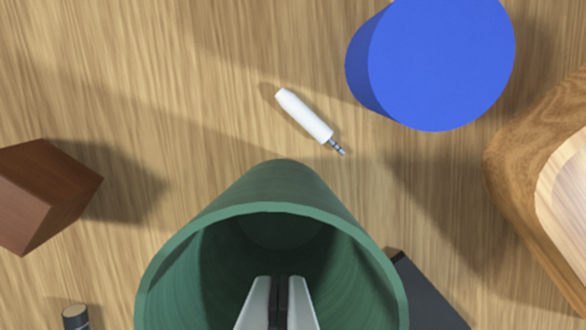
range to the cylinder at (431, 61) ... 5 inches
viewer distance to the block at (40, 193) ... 7 inches
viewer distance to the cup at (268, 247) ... 9 inches
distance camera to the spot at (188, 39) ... 7 inches
